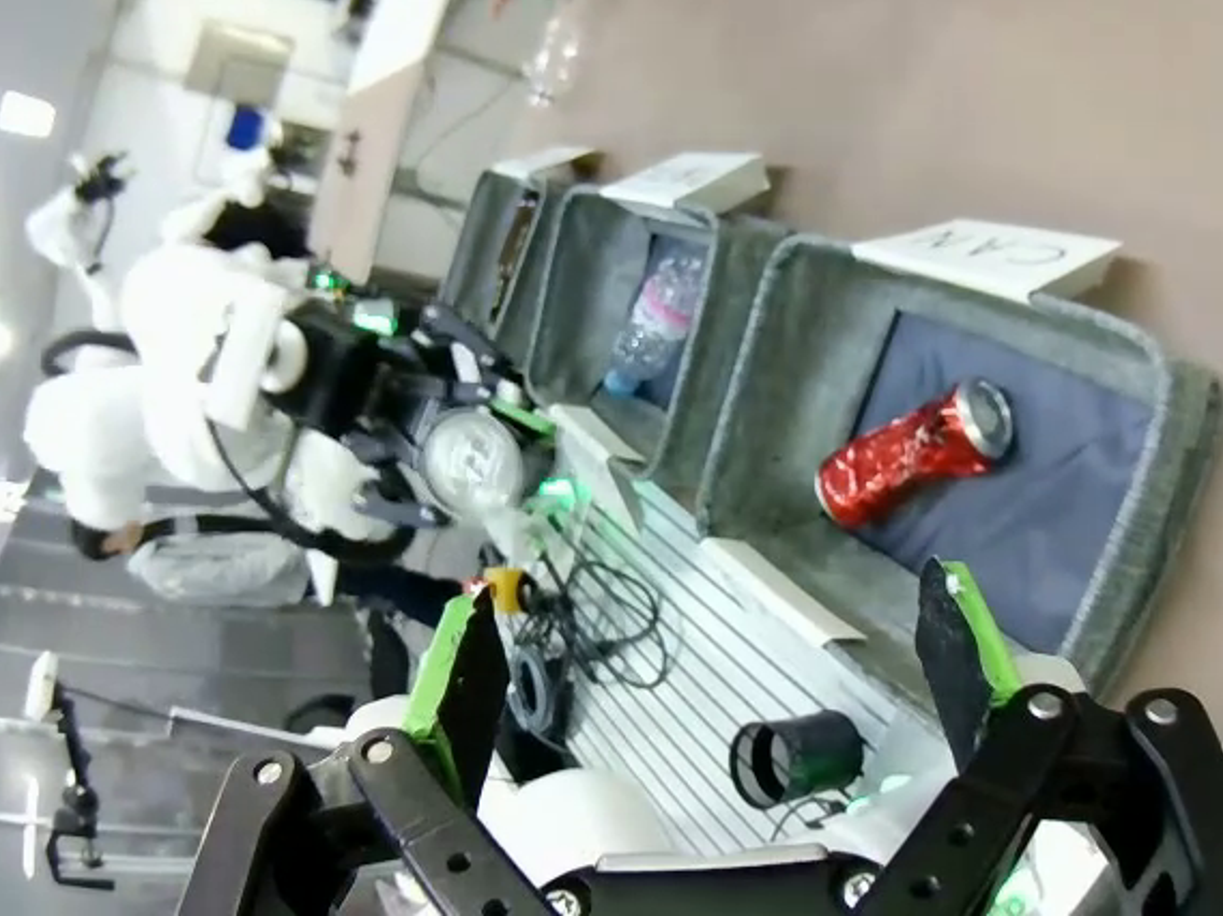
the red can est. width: 2 inches
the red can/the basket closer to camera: the basket
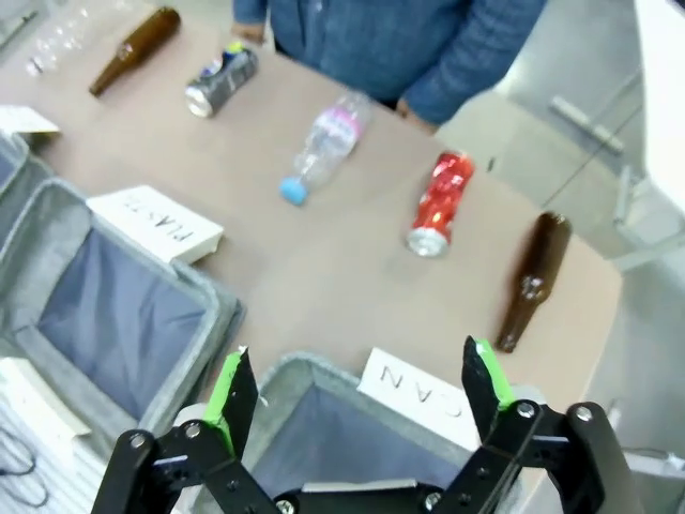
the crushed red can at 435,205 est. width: 2 inches
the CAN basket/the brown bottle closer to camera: the CAN basket
